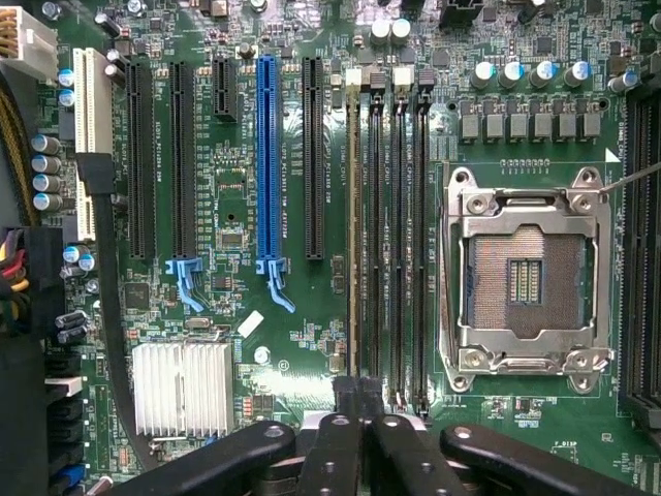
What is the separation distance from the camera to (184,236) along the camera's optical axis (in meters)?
0.19

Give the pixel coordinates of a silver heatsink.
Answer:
[181, 388]

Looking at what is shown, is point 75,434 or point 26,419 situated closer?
point 26,419

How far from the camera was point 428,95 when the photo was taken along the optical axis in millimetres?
171

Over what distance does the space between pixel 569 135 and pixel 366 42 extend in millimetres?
100

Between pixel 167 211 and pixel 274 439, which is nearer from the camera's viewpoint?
pixel 274 439

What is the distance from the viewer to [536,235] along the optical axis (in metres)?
0.18

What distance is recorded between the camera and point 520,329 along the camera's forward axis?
183 mm

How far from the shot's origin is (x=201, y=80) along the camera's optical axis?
19.1 cm

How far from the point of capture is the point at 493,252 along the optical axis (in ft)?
0.60

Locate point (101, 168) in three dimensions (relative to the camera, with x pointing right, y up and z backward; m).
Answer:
(-0.100, 0.037, -0.177)

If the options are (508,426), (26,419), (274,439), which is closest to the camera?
(274,439)

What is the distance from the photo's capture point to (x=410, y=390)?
18.8cm

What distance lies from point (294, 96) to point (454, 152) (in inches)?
3.08

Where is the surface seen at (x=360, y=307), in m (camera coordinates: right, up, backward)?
(0.015, -0.025, -0.188)

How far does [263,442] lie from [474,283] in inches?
4.91

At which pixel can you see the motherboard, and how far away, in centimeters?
(310,310), 19.2 centimeters

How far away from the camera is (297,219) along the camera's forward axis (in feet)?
0.63

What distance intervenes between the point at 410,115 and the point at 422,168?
0.081ft

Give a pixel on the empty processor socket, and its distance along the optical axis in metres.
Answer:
(525, 279), 0.184 metres
